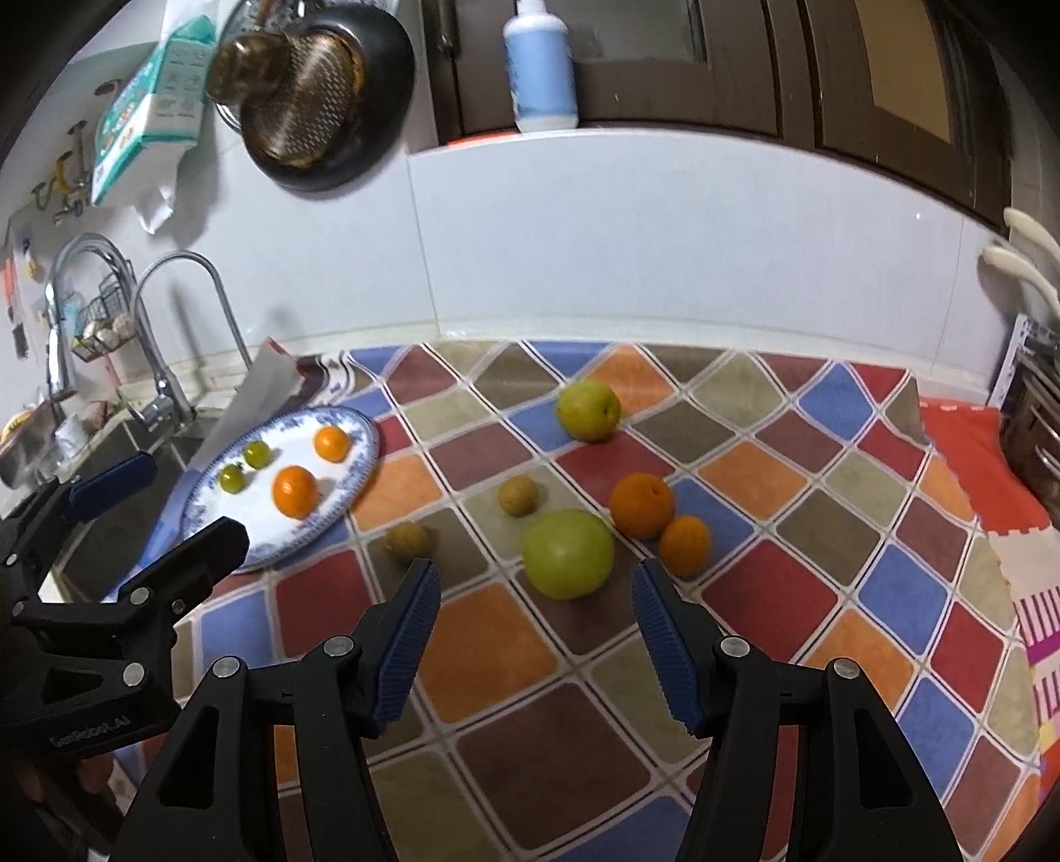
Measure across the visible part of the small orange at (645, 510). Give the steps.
Actual size ≈ 3.8 cm
Edges: (617, 482), (663, 528)
Apparent size = √((663 - 617)² + (528 - 482)²) = 65 px
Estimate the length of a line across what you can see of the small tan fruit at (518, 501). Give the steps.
Actual size ≈ 2.7 cm
Edges: (518, 475), (518, 516)
Apparent size = 516 - 475 = 41 px
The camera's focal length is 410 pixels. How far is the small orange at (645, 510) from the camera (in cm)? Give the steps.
Depth = focal length · actual size / apparent size = 410 · 3.8 / 65 = 24.0 cm
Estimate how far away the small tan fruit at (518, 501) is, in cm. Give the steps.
Depth = focal length · actual size / apparent size = 410 · 2.7 / 41 = 27.0 cm
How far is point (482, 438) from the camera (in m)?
0.341
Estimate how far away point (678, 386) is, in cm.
35.7
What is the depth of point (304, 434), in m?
0.370
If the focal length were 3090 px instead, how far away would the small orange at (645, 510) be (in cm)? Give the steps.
Depth = focal length · actual size / apparent size = 3090 · 3.8 / 65 = 180.6 cm
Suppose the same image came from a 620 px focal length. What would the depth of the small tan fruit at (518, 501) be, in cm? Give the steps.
Depth = focal length · actual size / apparent size = 620 · 2.7 / 41 = 40.8 cm
